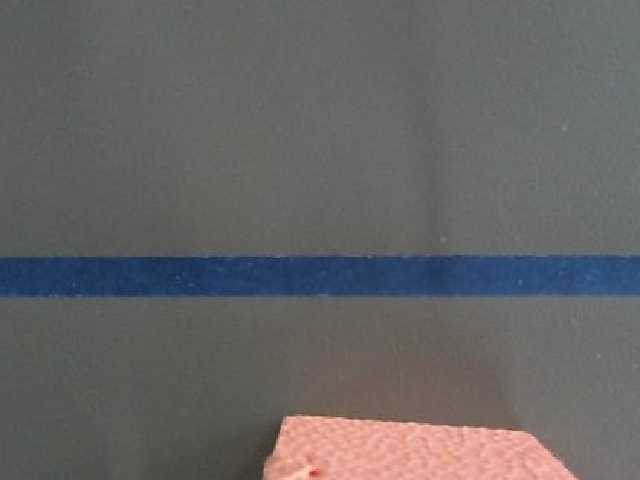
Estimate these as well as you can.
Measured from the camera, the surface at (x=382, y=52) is 17 cm away.
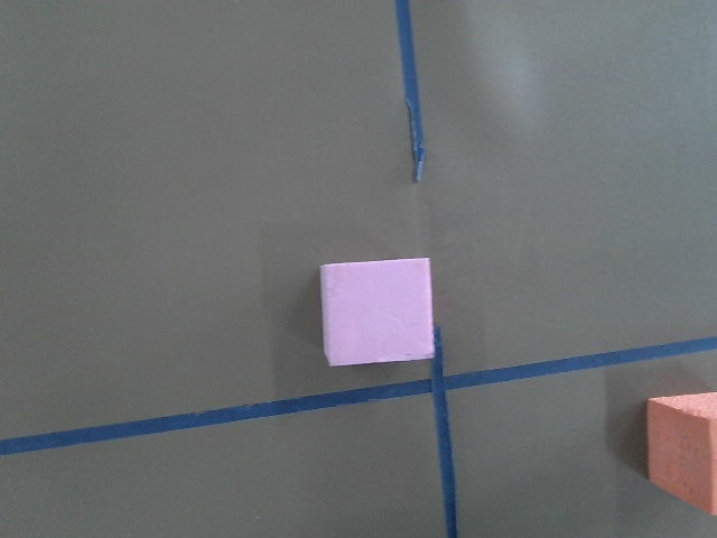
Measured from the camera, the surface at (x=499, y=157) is 38 cm away.
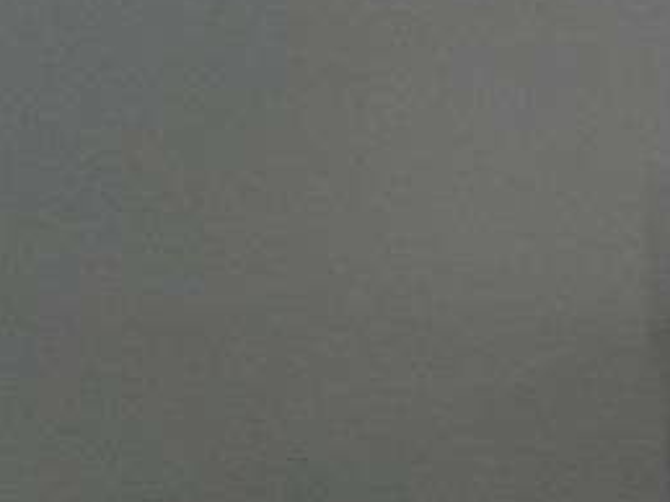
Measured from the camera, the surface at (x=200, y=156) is 42 cm away.
